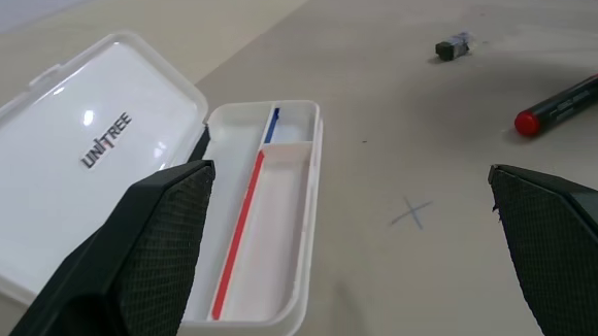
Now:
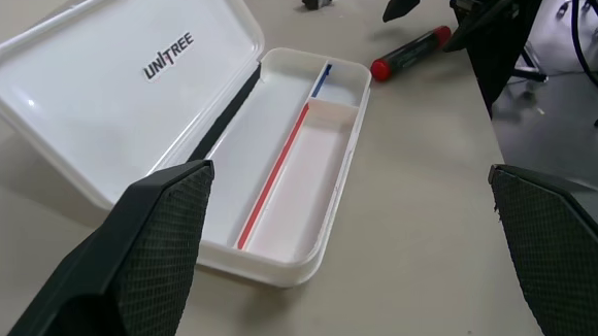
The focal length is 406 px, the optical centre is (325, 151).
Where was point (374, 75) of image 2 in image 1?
[520, 130]
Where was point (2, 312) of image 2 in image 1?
out of view
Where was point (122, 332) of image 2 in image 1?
on the gripper
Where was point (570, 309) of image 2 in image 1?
on the gripper
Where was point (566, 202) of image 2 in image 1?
on the gripper
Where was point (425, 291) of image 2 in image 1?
out of view
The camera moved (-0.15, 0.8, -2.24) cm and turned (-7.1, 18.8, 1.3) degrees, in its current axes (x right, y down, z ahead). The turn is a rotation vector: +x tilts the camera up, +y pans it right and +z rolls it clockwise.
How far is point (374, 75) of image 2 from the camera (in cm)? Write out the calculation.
In image 1: (520, 130)
Lens distortion: small
Without the rotation = (520, 130) rotated by (7.1, -18.8, -1.3) degrees = (374, 80)
Disparity in y = 80 - 75 = 5 px, too small to triangulate
Depth: about 34.8 cm
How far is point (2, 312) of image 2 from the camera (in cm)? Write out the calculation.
In image 1: out of view, so can't triangulate
Depth: about 16.7 cm
